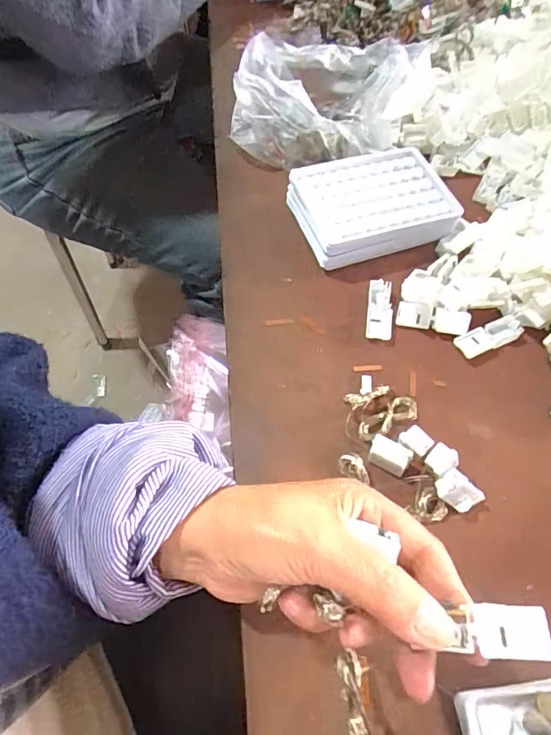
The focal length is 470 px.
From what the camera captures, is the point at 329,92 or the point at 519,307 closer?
the point at 519,307

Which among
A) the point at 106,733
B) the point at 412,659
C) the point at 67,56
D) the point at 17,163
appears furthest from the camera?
the point at 17,163

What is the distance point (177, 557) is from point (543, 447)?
270mm

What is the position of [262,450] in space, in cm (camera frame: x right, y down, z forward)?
(-1.0, 5.9, 33.3)

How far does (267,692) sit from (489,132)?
1.765 feet

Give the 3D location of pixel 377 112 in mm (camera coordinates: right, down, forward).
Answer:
(104, -262, 478)

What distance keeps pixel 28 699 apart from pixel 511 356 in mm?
397

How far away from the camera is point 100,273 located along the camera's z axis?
1373 millimetres

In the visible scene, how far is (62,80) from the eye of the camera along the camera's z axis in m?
0.616

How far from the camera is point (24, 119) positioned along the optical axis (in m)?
0.671

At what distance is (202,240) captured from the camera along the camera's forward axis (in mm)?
689

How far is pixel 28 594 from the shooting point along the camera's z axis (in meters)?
0.224

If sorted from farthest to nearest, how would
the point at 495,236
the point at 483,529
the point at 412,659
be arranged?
1. the point at 495,236
2. the point at 483,529
3. the point at 412,659

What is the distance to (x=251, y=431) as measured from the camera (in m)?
0.341

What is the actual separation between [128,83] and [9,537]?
2.161 feet

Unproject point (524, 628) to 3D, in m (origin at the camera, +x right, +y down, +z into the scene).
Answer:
(0.105, 0.110, 0.203)

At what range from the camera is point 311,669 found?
271 mm

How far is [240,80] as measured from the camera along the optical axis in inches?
18.54

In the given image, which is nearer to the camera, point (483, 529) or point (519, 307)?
point (483, 529)

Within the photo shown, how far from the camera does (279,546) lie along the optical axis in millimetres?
219

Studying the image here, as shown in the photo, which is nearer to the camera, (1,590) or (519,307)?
(1,590)

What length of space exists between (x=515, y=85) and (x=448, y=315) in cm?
28.7

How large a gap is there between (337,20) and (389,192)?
1.116 ft
